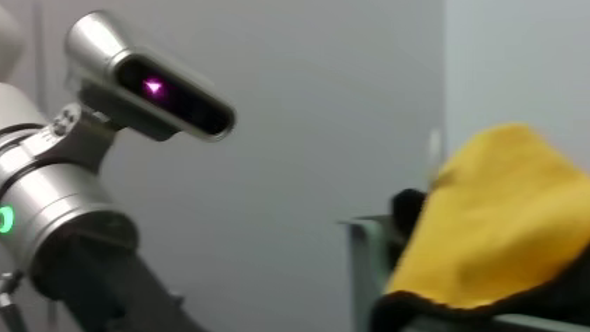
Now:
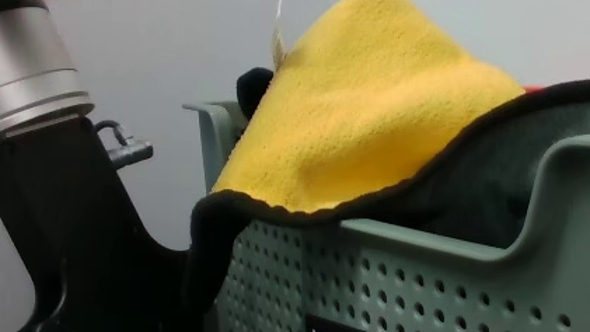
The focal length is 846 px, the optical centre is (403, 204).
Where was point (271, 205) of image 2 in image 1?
[436, 302]
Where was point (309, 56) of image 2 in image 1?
[457, 179]
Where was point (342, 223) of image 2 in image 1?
[496, 317]
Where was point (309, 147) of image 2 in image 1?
[465, 254]
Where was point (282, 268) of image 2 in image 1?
out of view
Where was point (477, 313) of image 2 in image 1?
out of view
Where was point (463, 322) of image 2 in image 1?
out of view
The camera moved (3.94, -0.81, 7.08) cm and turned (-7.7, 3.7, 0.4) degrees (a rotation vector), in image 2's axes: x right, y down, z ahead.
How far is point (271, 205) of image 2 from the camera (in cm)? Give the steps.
In image 1: (436, 302)
Lens distortion: small
With the camera's turn undone = (436, 302) rotated by (7.7, -3.7, -0.4) degrees = (382, 188)
Disparity in x = 382 − 271 = 111 px
Pixels from centre = 382 − 403 = -21 px
Depth = (focal length × move right − pixels from centre × move ahead) / disparity = (846 × 3.94 − (-21) × 7.08) / 111 = (3333.24 − (-148.68)) / 111 = 3481.92 / 111 = 31.4 cm
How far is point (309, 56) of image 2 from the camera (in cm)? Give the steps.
In image 1: (457, 179)
Lens distortion: small
With the camera's turn undone = (457, 179) rotated by (7.7, -3.7, -0.4) degrees = (402, 64)
Disparity in x = 402 − 309 = 93 px
Pixels from centre = 402 − 403 = -1 px
Depth = (focal length × move right − pixels from centre × move ahead) / disparity = (846 × 3.94 − (-1) × 7.08) / 93 = (3333.24 − (-7.08)) / 93 = 3340.32 / 93 = 35.9 cm
